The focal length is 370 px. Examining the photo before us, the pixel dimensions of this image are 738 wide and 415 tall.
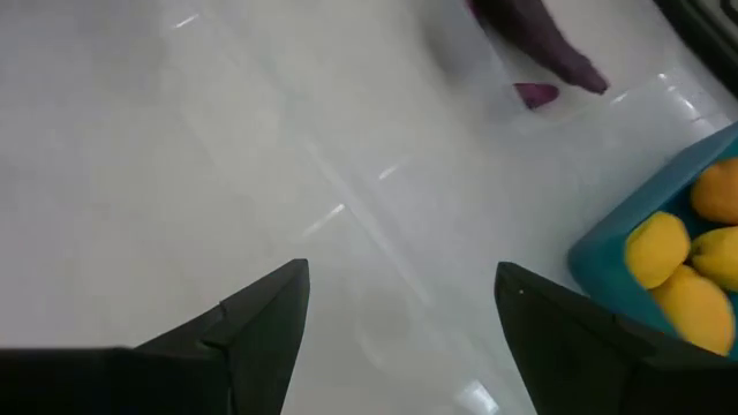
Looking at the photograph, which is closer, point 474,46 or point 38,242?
point 38,242

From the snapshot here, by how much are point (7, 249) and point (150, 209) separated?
8.7 centimetres

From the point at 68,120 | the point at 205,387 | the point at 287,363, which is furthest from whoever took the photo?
the point at 68,120

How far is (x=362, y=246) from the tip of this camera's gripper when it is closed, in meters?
0.155

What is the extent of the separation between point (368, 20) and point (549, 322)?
0.283m

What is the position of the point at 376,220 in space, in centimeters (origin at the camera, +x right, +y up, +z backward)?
(0.5, -0.7, -26.7)

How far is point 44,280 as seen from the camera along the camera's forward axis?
23.3 cm

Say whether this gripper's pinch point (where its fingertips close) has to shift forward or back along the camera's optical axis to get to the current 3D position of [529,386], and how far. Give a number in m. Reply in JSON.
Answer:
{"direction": "back", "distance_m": 0.021}

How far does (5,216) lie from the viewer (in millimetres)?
238

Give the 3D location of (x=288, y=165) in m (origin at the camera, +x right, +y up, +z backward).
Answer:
(-0.058, 0.032, -0.267)

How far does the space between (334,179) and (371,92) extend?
0.074 m

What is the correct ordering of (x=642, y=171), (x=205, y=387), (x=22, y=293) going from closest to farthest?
(x=205, y=387), (x=22, y=293), (x=642, y=171)

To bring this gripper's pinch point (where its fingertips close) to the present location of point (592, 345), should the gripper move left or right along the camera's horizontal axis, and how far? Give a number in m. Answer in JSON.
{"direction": "right", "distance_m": 0.030}

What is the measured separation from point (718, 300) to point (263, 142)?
1.043 feet

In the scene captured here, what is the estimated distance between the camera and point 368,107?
28.3cm

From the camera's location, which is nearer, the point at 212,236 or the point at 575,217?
the point at 212,236

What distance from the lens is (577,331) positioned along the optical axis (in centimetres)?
7.1

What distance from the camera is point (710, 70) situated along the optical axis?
1.067ft

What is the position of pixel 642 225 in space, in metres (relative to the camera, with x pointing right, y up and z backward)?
(0.174, -0.009, -0.235)

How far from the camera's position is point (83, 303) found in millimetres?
234

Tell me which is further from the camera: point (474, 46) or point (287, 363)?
point (474, 46)

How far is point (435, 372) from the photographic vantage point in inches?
9.94

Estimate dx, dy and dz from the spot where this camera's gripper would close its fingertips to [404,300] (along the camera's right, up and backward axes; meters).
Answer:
(0.013, -0.044, -0.150)

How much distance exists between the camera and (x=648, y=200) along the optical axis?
24.8cm

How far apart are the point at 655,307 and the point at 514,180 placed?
0.394 ft

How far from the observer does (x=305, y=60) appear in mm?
284

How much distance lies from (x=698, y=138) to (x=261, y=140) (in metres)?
0.358
